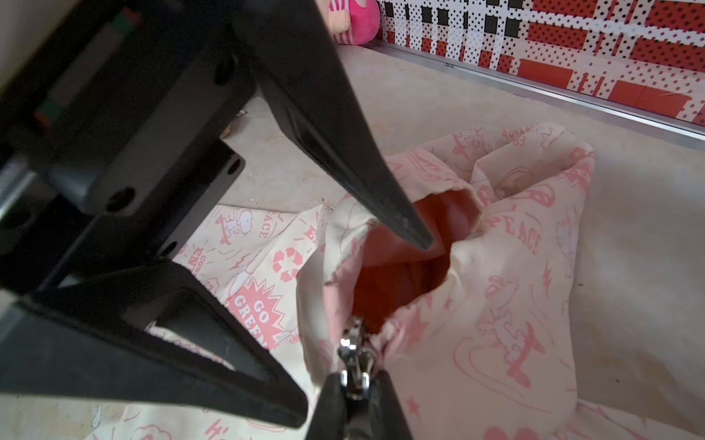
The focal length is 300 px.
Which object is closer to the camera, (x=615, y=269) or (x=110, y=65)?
(x=110, y=65)

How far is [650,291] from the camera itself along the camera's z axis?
0.218 meters

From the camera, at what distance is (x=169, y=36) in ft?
0.218

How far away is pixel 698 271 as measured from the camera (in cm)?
21.8

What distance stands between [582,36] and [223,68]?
0.443 meters

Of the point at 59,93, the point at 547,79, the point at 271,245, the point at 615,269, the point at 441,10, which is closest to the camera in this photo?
the point at 59,93

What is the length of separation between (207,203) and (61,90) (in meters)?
0.059

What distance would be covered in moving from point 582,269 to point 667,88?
24.4 centimetres

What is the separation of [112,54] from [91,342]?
6.0cm

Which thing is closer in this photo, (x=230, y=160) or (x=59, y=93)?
(x=59, y=93)

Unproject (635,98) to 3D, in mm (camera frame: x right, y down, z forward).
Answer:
(328, -131, 345)

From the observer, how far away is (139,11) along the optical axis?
0.068m

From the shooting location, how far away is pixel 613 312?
21.7cm

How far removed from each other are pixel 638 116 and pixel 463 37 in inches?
9.91

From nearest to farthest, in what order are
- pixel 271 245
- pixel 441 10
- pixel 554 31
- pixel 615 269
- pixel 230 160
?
1. pixel 230 160
2. pixel 615 269
3. pixel 271 245
4. pixel 554 31
5. pixel 441 10

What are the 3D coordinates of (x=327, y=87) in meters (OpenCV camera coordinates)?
(-0.006, -0.032, 0.079)

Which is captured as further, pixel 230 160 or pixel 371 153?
pixel 230 160

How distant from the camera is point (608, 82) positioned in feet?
1.176

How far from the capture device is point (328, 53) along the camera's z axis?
0.078 meters

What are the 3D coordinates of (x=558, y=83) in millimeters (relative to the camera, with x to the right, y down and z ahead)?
(276, -169, 400)

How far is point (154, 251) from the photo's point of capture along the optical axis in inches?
4.23

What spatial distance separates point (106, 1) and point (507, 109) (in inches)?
15.51

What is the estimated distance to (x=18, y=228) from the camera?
0.230 ft
